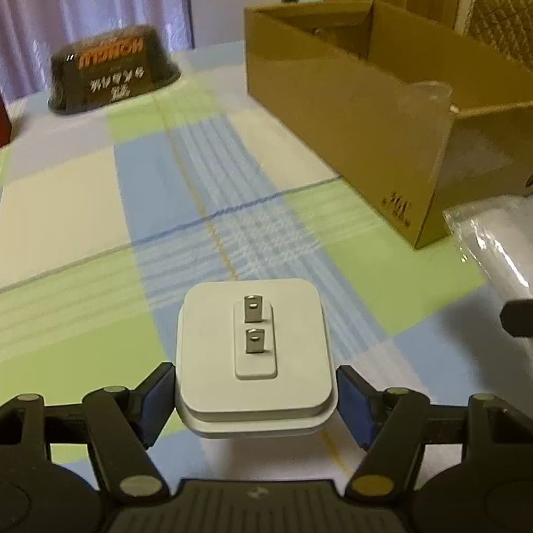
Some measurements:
Using pixel coordinates with the origin at the top-left corner, does the white plug adapter at (253, 353) have a smaller x value than the dark bowl pack at (126, 62)?
no
In this frame rotated by 180 degrees, is the dark bowl pack at (126, 62) to the left or right of the white plug adapter at (253, 353)?
right
Would a negative result for the width of the white plug adapter at (253, 353) minus the width of the cardboard box at (336, 69) indicate a calculation mistake?
no
For which would a laser rangefinder at the camera measure a shorter light flight time: the white plug adapter at (253, 353) or the dark bowl pack at (126, 62)?
the white plug adapter
